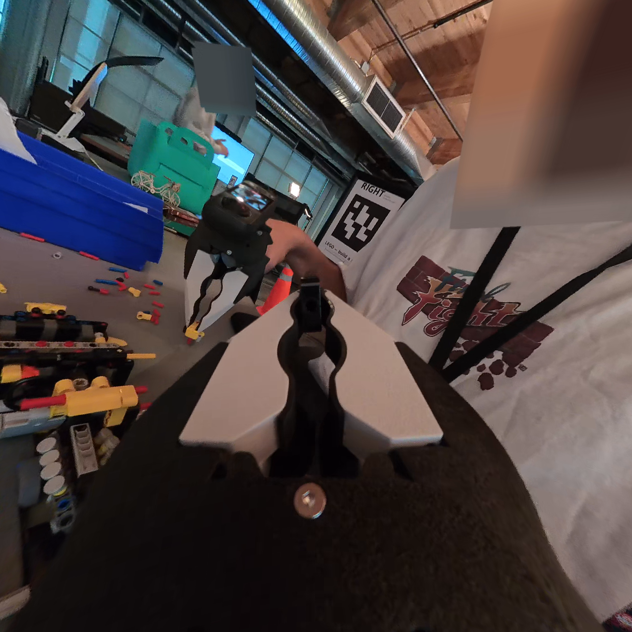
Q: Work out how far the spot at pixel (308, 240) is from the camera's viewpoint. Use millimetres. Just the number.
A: 428
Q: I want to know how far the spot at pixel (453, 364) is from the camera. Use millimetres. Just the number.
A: 239
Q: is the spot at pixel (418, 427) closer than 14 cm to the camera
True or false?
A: true
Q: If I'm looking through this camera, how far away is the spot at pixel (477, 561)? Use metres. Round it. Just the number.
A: 0.04
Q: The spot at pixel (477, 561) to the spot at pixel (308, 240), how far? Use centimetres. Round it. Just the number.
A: 42
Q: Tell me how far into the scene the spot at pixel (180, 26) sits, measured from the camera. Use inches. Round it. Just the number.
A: 174
